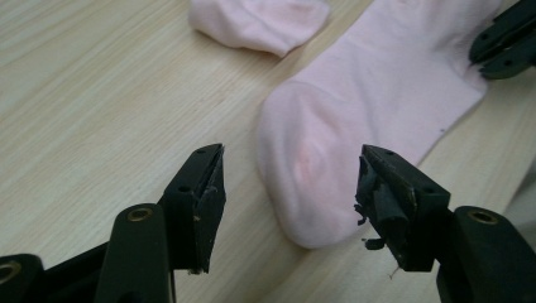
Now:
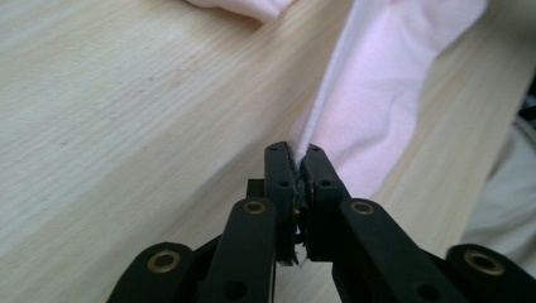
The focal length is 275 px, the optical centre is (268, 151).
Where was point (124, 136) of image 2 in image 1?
[186, 142]
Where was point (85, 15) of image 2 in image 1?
[158, 64]
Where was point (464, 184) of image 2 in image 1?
[502, 159]
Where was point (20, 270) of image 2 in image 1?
hidden
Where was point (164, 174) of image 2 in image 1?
hidden
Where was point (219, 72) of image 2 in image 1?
[251, 88]
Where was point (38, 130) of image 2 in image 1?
[134, 143]
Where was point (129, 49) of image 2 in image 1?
[186, 82]
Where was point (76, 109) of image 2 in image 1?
[155, 127]
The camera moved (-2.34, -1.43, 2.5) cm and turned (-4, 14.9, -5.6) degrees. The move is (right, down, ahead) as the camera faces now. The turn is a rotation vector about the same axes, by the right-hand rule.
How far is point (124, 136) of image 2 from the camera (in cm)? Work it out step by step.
Match in image 1: (186, 142)
Lens distortion: small
Without the rotation = (186, 142) rotated by (4, -14.9, 5.6) degrees = (101, 107)
Shift in y = 107 - 136 = -29 px
Pixels from centre = 107 - 151 = -44 px
Depth = (focal length × move down - pixels from centre × move ahead) / shift = (275 × (-1.43) - (-44) × 2.5) / (-29) = (-393.25 - (-110)) / (-29) = -283.25 / (-29) = 9.8 cm
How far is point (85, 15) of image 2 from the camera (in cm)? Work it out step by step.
Match in image 1: (158, 64)
Lens distortion: small
Without the rotation = (158, 64) rotated by (4, -14.9, 5.6) degrees = (71, 10)
Shift in x = 71 - 85 = -14 px
Pixels from centre = 71 - 268 = -197 px
Depth = (focal length × move right - pixels from centre × move ahead) / shift = (275 × (-2.34) - (-197) × 2.5) / (-14) = (-643.5 - (-492.5)) / (-14) = -151 / (-14) = 10.8 cm
